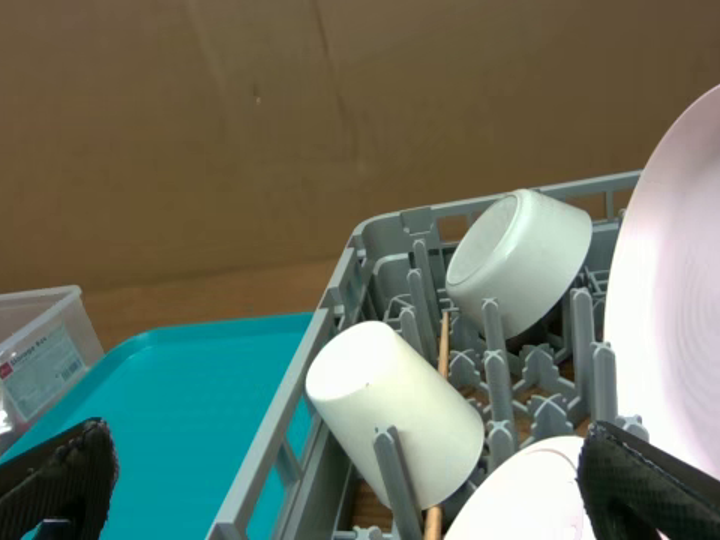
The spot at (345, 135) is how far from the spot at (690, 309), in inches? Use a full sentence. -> The actual distance between the spot at (690, 309) and the spot at (345, 135) is close to 16.4 inches.
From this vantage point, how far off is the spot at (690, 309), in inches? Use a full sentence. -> The range from the camera to the spot at (690, 309) is 10.1 inches.
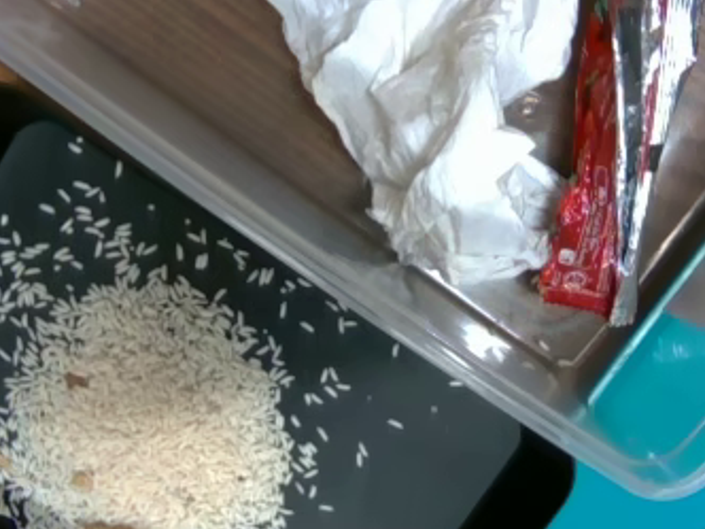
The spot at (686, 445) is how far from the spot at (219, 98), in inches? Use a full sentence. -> The actual distance between the spot at (219, 98) and the spot at (686, 445) is close to 8.3 inches.
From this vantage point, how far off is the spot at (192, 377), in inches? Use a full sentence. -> The range from the camera to the spot at (192, 377) is 11.4 inches.
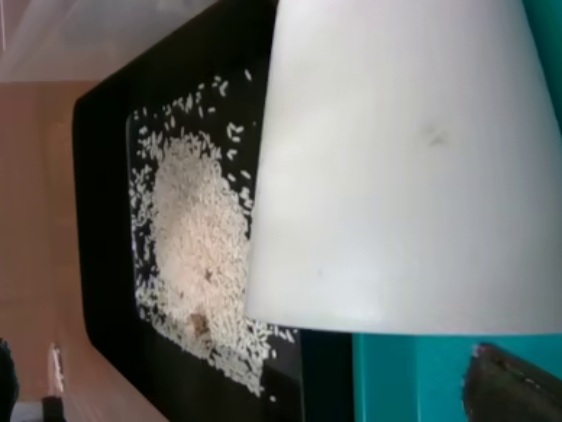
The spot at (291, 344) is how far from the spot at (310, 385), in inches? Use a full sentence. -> The actual distance between the spot at (310, 385) and the spot at (291, 344) is close to 2.6 inches.
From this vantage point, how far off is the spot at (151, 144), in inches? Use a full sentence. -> The range from the camera to the spot at (151, 144) is 13.0 inches.
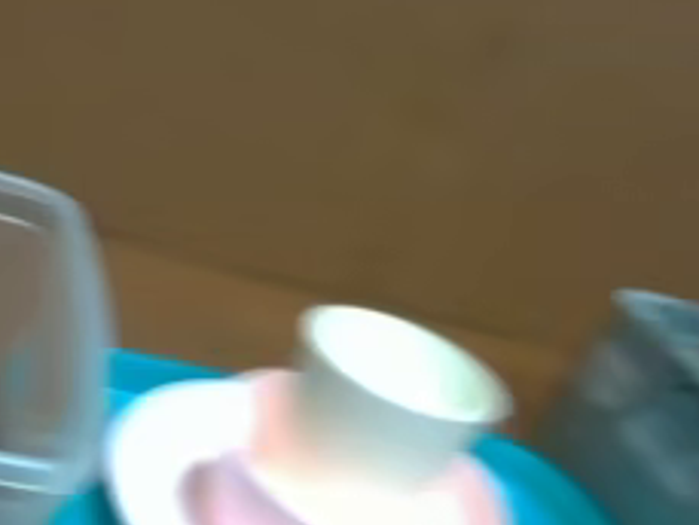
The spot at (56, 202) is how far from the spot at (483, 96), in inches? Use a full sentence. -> The actual distance between the spot at (483, 96) and the spot at (56, 202) is close to 13.8 inches.
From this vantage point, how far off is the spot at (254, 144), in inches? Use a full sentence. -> The range from the camera to the spot at (254, 144) is 24.4 inches.
